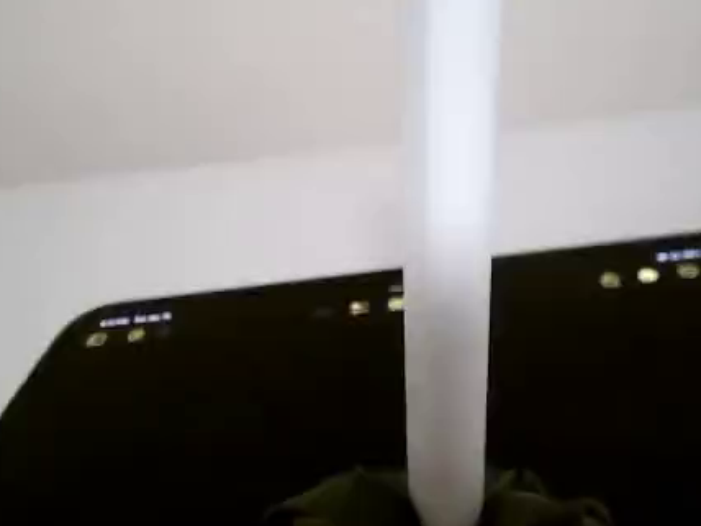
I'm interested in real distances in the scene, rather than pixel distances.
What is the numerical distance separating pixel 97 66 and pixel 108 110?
0.071 feet

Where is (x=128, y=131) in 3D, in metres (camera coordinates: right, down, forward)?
(-0.116, -0.069, 0.297)

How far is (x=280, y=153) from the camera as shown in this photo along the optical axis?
298 millimetres

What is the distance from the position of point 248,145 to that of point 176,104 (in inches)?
1.61

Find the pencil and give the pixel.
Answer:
(447, 236)

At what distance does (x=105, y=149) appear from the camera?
30.2 cm

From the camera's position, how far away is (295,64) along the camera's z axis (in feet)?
0.91

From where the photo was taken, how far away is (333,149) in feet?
0.97

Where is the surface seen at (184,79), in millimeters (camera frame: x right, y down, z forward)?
(-83, -92, 283)

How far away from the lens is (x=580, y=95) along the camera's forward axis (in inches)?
11.07

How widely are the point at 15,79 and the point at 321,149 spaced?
0.16 m

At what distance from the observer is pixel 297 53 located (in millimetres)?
274

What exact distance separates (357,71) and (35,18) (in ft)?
0.51

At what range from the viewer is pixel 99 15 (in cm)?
27.0

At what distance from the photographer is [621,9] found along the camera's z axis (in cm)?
26.2
